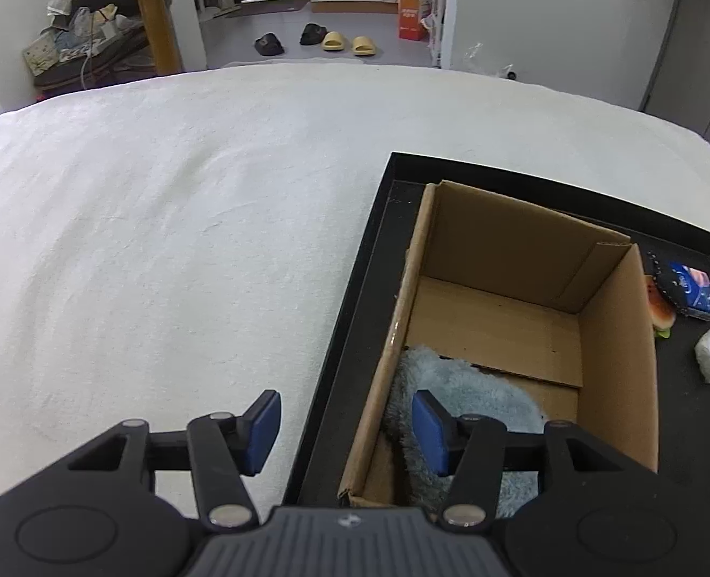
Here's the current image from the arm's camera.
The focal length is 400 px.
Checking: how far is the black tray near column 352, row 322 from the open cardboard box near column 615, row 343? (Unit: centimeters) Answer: about 18.6 cm
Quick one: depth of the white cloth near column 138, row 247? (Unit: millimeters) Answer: about 356 mm
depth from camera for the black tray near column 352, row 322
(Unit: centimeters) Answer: about 29.2 cm
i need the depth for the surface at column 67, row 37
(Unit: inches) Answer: about 36.4 in
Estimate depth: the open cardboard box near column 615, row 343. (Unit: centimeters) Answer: about 21.3 cm
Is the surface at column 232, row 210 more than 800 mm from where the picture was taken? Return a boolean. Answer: false
